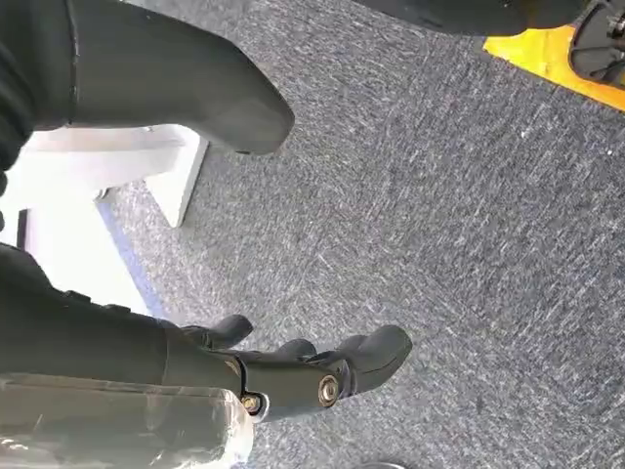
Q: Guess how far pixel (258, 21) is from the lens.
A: It's about 94.7 centimeters away.
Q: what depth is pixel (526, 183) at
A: Its depth is about 56.8 centimeters.
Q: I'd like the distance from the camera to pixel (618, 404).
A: Pixel (618, 404) sits about 50.8 centimeters away.
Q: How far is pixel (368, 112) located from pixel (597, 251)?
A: ~40.8 centimeters
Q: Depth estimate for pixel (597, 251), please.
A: Its depth is about 51.6 centimeters.
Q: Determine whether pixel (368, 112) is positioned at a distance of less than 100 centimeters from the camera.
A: yes
